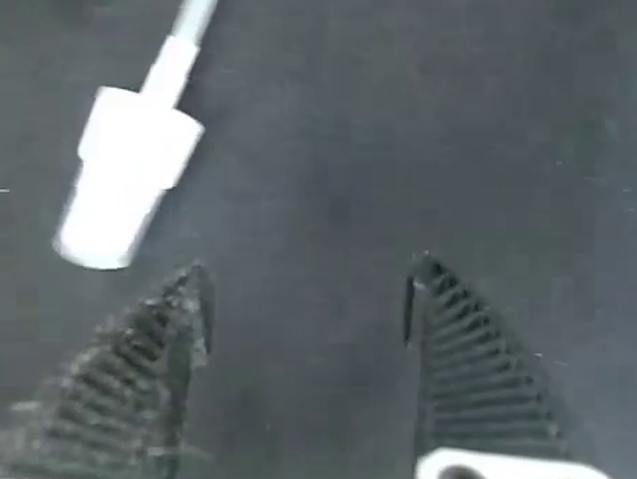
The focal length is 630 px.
How far from the camera would you say the spot at pixel (231,453) is? Answer in centimeters. 20.7 cm.
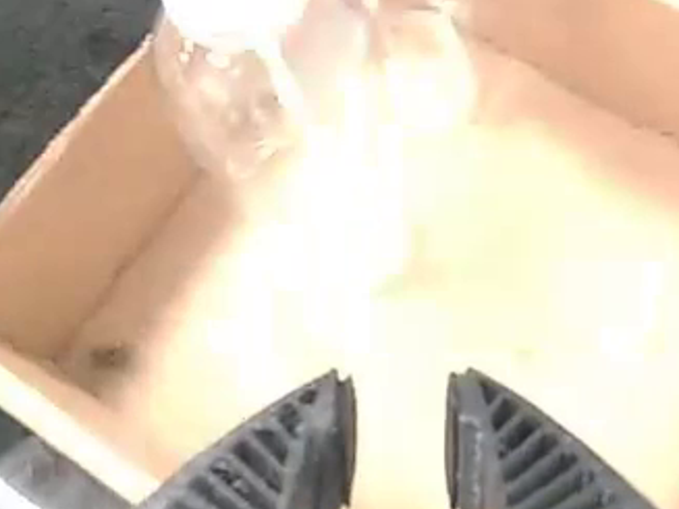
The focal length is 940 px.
How far from the camera would you say the spot at pixel (289,491) is? Answer in centimeters. 10.7 cm.
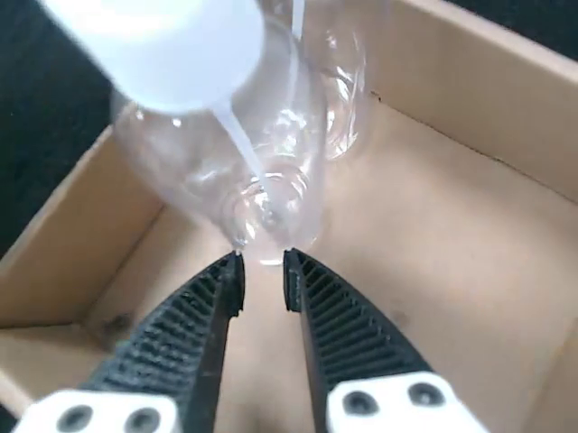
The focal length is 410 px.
How far from the camera would you say the spot at pixel (502,282) is? Answer in centimeters. 15.4 cm.
